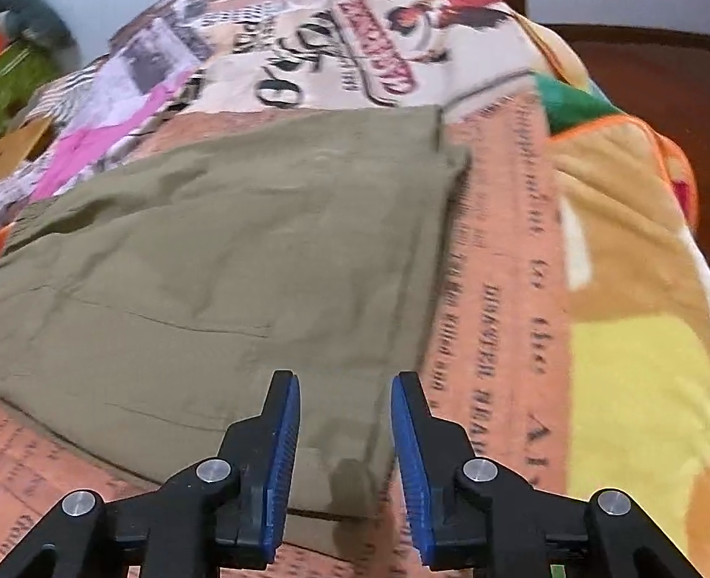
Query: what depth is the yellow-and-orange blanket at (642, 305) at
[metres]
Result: Maybe 0.244 metres.
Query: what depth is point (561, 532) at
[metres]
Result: Maybe 0.064 metres.
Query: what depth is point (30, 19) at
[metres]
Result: Maybe 1.125 metres.
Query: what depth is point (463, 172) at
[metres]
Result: Maybe 0.338 metres.
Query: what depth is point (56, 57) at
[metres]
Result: Maybe 1.384 metres.
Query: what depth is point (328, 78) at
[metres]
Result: Maybe 0.417 metres.
